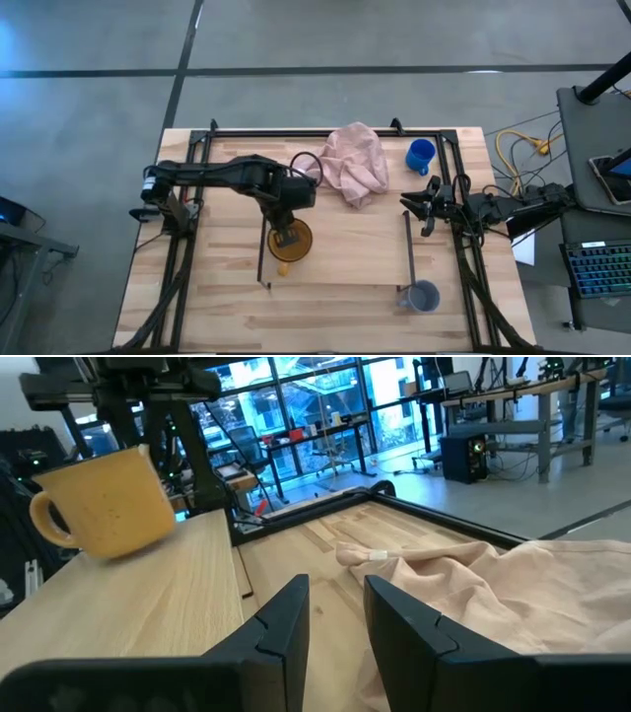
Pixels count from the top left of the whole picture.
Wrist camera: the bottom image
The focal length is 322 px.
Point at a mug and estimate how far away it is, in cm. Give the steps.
Position in the image: (107, 503)
Opposite edges: (36, 528), (164, 490)
Size in the image = sqrt((164 - 36)**2 + (528 - 490)**2) = 134 px
True size ~ 13.2 cm
Depth = focal length * true size / size in the image = 322 * 13.2 / 134 = 31.7 cm
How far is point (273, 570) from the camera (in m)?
0.576
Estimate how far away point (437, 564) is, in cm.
41.9
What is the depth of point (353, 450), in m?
5.030
